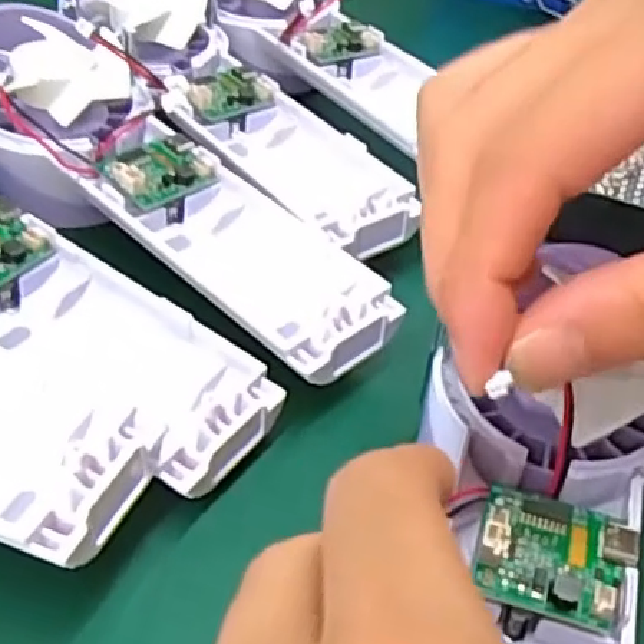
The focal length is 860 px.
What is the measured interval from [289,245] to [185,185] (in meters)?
0.040

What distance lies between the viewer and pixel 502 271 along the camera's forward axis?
161mm

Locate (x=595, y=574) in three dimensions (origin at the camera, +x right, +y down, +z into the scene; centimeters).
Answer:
(5.7, 5.2, 17.5)

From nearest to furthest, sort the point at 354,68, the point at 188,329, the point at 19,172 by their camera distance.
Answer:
the point at 188,329 < the point at 19,172 < the point at 354,68

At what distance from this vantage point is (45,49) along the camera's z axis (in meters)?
0.296

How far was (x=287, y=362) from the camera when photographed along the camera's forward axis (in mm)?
229

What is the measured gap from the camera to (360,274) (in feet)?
0.827

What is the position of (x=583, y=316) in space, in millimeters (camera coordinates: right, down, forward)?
(50, -1, 163)

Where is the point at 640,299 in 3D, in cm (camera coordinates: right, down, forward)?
(6.0, -0.4, 16.0)

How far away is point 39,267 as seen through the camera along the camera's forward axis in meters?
0.247

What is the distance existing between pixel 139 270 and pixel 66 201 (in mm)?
60

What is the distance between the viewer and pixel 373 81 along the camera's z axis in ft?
1.151

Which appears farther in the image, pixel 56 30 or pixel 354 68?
pixel 354 68

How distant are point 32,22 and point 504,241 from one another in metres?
0.211

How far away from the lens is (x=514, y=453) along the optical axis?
198 millimetres

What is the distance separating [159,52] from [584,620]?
0.259 m

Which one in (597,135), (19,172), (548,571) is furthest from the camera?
(19,172)

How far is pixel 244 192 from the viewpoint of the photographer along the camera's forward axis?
280 mm

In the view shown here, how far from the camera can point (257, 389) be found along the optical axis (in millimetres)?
225

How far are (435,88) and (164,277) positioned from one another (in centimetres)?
9.6

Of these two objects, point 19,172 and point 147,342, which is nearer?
point 147,342

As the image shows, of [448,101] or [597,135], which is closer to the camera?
[597,135]
